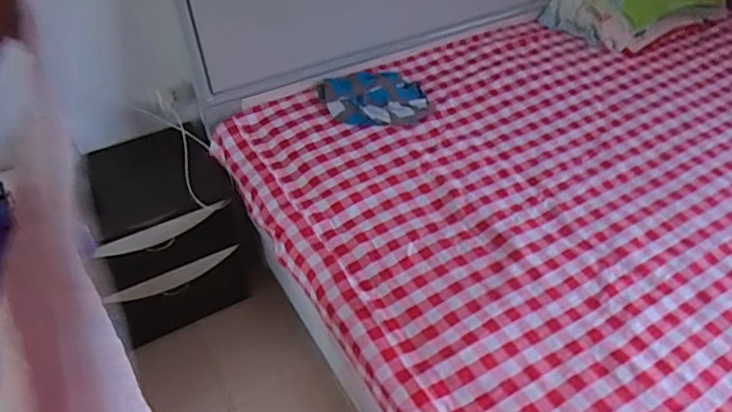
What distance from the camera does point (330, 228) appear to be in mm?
1175

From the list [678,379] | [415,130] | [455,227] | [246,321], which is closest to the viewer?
[678,379]

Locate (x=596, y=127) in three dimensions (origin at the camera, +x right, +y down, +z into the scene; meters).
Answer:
(0.574, -0.197, 1.393)

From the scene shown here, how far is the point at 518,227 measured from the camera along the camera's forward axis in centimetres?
114.6

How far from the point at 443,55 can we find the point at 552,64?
302 millimetres

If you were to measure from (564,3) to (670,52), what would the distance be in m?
0.338

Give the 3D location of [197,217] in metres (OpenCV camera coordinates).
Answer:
(-0.387, 0.026, 1.280)

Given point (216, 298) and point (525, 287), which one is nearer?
point (525, 287)

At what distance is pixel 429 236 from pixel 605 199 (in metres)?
0.404

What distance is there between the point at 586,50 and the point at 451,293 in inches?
37.95

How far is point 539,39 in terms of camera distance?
1628 millimetres

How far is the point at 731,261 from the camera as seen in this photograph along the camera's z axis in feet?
3.580

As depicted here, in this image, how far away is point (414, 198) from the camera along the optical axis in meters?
1.214

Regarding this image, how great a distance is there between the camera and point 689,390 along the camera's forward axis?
0.891 meters

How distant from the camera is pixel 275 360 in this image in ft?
4.696

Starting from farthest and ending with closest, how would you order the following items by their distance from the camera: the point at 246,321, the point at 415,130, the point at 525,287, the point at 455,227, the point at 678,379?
the point at 246,321 → the point at 415,130 → the point at 455,227 → the point at 525,287 → the point at 678,379

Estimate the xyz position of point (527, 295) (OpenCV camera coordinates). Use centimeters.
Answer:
(29.6, 16.4, 102.6)

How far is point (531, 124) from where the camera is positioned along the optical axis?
139.2cm

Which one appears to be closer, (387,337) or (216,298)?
(387,337)

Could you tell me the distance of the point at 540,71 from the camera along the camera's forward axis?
153.1 cm

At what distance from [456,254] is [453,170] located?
9.54 inches

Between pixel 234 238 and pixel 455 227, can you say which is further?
pixel 234 238

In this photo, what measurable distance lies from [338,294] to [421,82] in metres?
0.687
